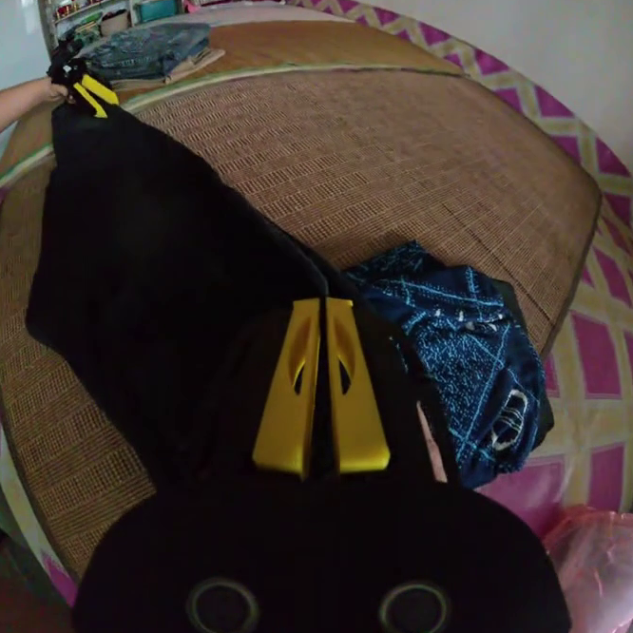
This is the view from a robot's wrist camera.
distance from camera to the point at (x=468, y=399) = 280 mm
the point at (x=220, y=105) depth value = 550 mm
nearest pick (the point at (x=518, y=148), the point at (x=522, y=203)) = the point at (x=522, y=203)
